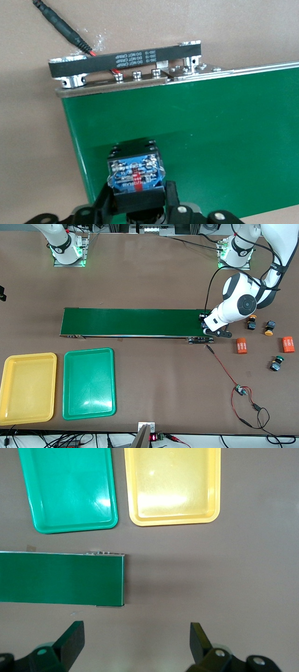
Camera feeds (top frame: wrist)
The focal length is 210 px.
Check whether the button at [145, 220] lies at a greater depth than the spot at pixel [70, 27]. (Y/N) N.
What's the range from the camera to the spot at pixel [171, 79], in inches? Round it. 6 inches.
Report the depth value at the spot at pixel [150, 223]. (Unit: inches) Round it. 6 inches.
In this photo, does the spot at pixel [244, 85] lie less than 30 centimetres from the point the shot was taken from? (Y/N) Y.
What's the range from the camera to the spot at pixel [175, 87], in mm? 160 millimetres.
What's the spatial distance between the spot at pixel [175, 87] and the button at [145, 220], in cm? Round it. 10 centimetres.
